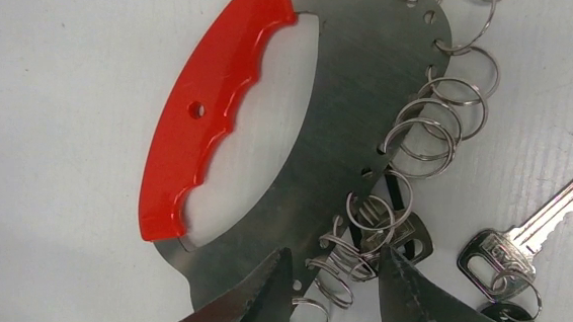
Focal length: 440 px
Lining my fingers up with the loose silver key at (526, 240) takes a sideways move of 6.6 cm to the right.
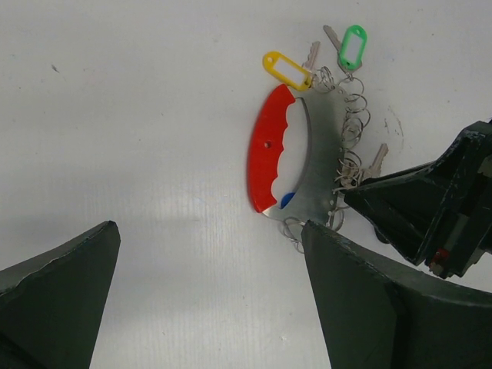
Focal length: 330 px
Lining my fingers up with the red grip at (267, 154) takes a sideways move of 4.5 cm to the right.
